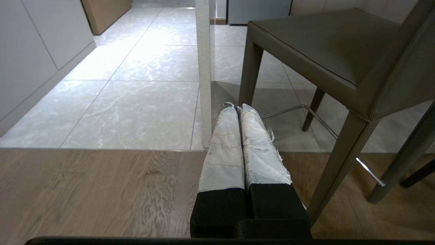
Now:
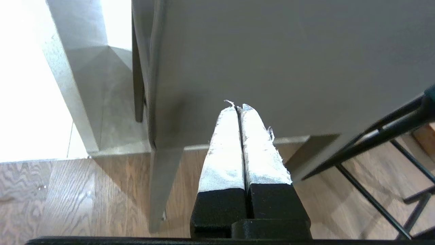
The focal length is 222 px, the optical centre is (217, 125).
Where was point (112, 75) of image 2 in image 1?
[218, 99]
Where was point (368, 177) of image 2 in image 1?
out of view
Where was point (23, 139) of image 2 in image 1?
[163, 137]
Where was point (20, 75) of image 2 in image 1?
[161, 100]
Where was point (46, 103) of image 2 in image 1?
[176, 116]
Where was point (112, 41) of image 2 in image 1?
[217, 78]
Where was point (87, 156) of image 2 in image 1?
[203, 150]
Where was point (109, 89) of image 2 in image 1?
[216, 108]
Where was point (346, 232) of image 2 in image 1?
out of view
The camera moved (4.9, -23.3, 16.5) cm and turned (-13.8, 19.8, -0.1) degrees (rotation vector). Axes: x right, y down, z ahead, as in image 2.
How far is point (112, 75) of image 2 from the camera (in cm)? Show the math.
Same point in image 1: (218, 99)
Lens distortion: small
Without the rotation = (218, 99) rotated by (13.8, -19.8, 0.1) degrees = (135, 38)
Disparity in y = 38 - 75 = -37 px
Pixels from centre = 38 - 125 = -87 px
Depth = (focal length × move down - pixels from centre × move ahead) / disparity = (222 × (-23.3) - (-87) × 16.5) / (-37) = (-5172.6 - (-1435.5)) / (-37) = -3737.1 / (-37) = 101.0 cm
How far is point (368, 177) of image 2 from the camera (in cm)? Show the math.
Same point in image 1: out of view, so can't triangulate
Estimated depth ≈ 110.2 cm
